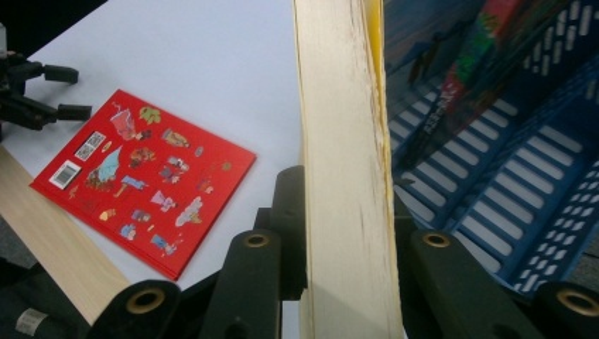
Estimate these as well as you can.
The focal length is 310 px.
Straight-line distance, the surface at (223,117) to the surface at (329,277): 39.2 cm.
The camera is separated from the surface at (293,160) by 39.4 cm.
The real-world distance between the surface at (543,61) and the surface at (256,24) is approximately 39.6 cm.
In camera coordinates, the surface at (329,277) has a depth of 6.6 cm.
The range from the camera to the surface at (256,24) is 50.0 cm.
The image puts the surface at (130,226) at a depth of 36.4 cm.
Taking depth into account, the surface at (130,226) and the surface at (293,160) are 21.1 cm apart.
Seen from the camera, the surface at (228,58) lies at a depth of 47.4 cm.
